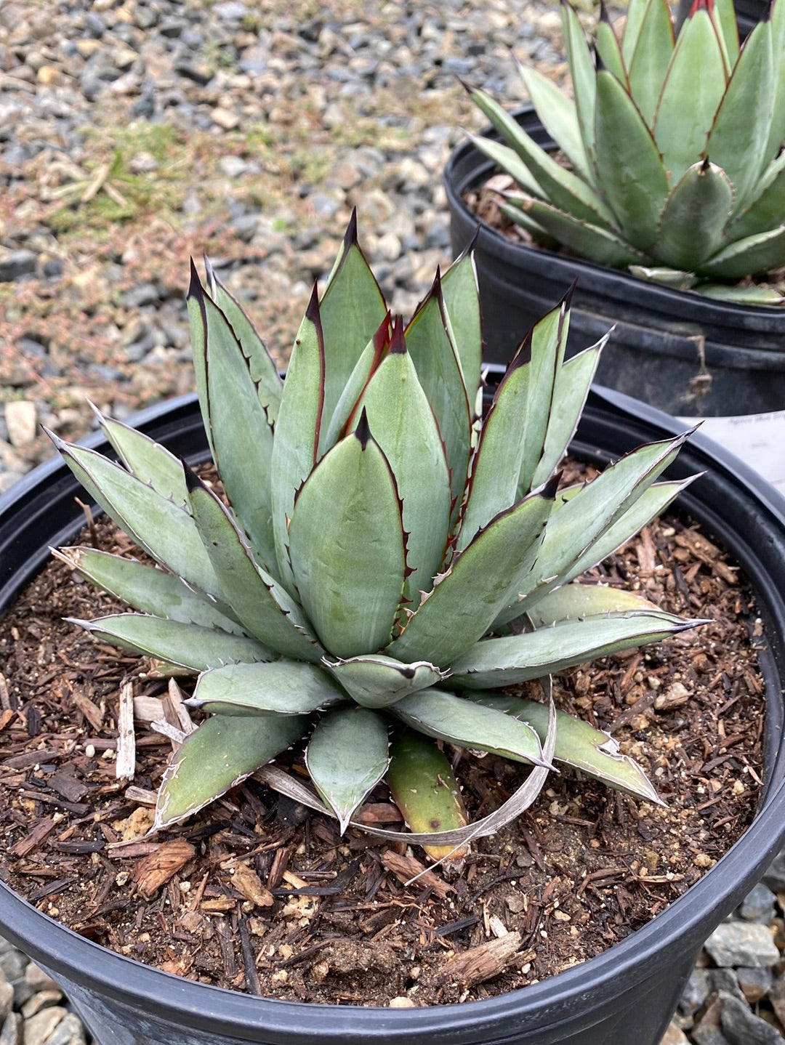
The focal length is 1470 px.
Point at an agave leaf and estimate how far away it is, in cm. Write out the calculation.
Pixel: (236, 426)
Edge pixels: (197, 280), (274, 575)
Apparent size = sqrt((274 - 197)^2 + (575 - 280)^2) = 305 px
Actual size ≈ 11.5 cm
Depth = focal length * actual size / apparent size = 1470 * 11.5 / 305 = 55.4 cm
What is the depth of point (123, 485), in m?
0.566
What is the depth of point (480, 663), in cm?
53.9
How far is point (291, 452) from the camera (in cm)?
53.1
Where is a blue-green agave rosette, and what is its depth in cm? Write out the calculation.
Pixel: (372, 553)
Edge pixels: (59, 443), (675, 631)
Apparent size = sqrt((675 - 59)^2 + (631 - 443)^2) = 644 px
Actual size ≈ 23.4 cm
Depth = focal length * actual size / apparent size = 1470 * 23.4 / 644 = 53.4 cm
